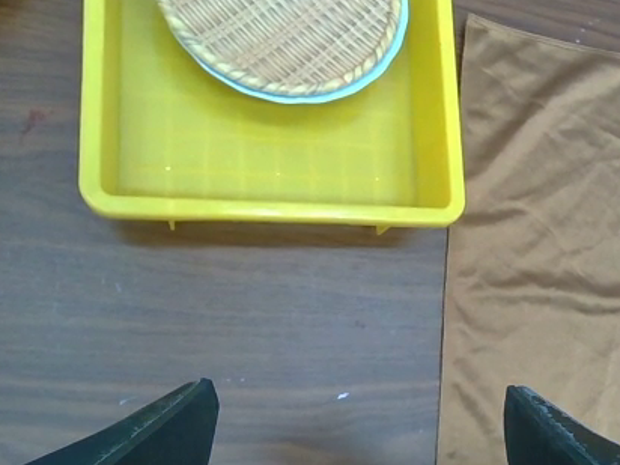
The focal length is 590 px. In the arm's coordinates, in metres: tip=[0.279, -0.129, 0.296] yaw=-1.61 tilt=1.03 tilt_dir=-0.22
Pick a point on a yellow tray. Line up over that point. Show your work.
Yellow tray: at (178, 146)
Where the gripper would land: (255, 395)
Offset right in the picture ≈ -0.062 m
Offset up in the picture ≈ 0.176 m
Picture right, in the arm's axes = (cos(yaw), sin(yaw)) = (cos(-1.61), sin(-1.61)) = (-0.039, -0.999)
Picture up, in the arm's axes = (-sin(yaw), cos(yaw)) = (0.999, -0.039)
Move = offset right * picture right + offset up * picture up = -0.062 * (-0.039, -0.999) + 0.176 * (0.999, -0.039) = (0.178, 0.055) m
Goal = tip + move = (0.279, -0.129) + (0.178, 0.055) = (0.457, -0.074) m
Distance to move = sqrt(0.178^2 + 0.055^2) = 0.186 m
Lined up before the move (within 0.02 m)? 0.186 >= 0.02, so no
